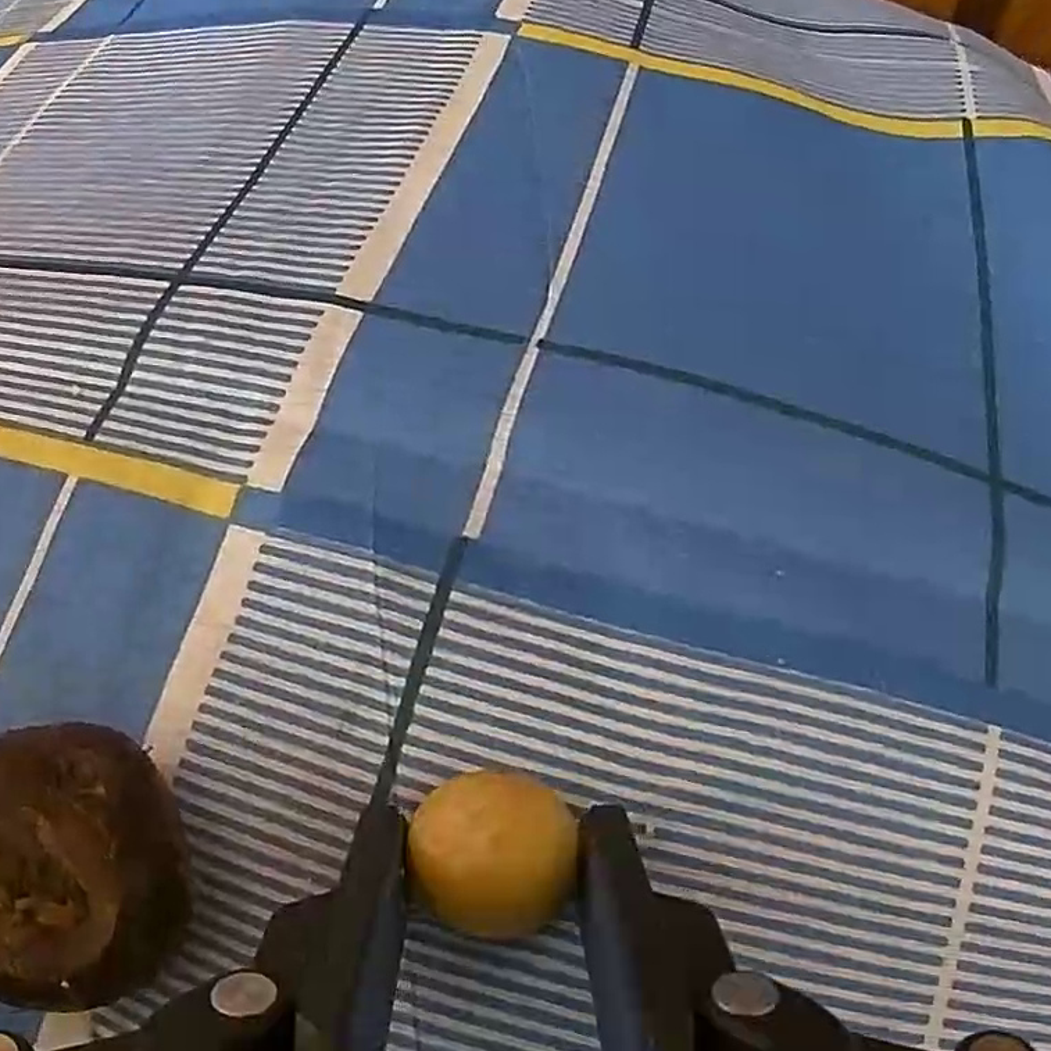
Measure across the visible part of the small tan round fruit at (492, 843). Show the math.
True span ≈ 2.3 cm
Endpoints: (492, 771), (492, 937)
Span in the image = 937 − 771 = 166 px
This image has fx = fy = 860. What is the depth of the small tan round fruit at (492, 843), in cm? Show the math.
Distance from the camera = focal length × true span / span in the image = 860 × 2.3 / 166 = 11.9 cm
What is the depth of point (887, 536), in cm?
14.0
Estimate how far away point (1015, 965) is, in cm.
11.1
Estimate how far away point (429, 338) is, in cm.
15.8
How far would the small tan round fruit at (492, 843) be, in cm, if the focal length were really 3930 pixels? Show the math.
Distance from the camera = focal length × true span / span in the image = 3930 × 2.3 / 166 = 54.5 cm
